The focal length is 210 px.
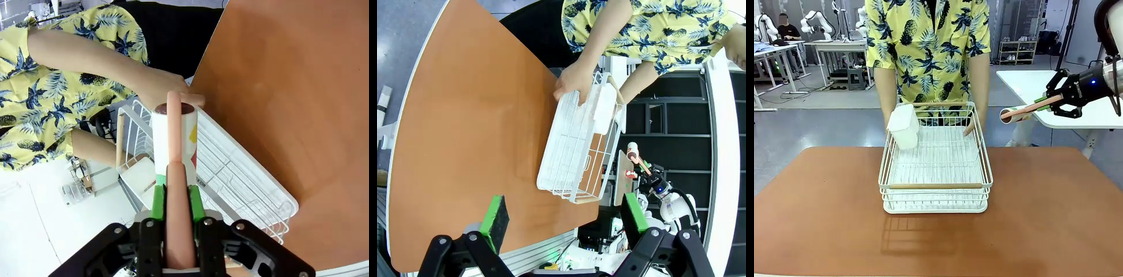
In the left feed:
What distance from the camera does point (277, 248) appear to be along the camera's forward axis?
0.09 m

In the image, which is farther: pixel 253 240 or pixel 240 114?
pixel 240 114

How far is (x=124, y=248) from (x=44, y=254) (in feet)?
16.47

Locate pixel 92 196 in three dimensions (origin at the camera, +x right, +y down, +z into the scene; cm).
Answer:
(-213.2, 124.5, 440.2)

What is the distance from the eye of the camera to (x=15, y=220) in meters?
3.35

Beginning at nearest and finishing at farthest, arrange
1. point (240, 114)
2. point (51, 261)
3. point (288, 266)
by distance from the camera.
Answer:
point (288, 266) → point (240, 114) → point (51, 261)

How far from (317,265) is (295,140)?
327mm

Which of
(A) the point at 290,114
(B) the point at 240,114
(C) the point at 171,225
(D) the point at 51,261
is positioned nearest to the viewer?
(C) the point at 171,225

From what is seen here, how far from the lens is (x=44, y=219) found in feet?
12.04

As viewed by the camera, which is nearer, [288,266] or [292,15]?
[288,266]

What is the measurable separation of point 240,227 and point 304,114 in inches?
11.61

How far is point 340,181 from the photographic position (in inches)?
11.52

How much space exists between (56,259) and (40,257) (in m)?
0.38

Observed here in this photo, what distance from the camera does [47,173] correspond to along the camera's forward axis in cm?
410.5

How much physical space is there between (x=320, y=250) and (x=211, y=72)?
486 mm

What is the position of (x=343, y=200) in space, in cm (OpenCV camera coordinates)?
(29.1, 10.8, 29.5)

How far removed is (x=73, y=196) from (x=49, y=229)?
38.41 inches

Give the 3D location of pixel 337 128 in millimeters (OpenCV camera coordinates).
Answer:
(249, -23, 277)

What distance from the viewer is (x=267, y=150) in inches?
15.99

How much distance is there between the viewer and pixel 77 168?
4029 millimetres

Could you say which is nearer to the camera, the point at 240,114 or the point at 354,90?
the point at 354,90

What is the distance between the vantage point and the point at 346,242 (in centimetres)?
29.9

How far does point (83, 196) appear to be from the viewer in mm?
4286
